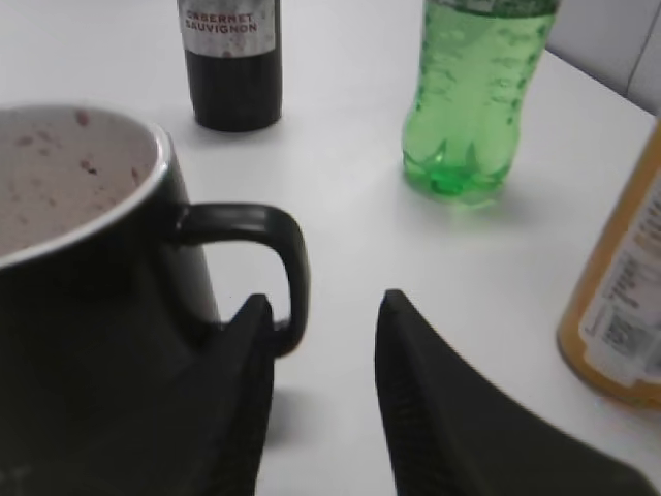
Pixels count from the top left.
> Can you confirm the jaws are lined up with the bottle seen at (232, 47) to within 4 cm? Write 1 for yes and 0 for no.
0
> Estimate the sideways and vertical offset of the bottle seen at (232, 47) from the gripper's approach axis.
5.0 cm left, 4.8 cm up
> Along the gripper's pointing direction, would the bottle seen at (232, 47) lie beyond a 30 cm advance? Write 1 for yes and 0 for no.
0
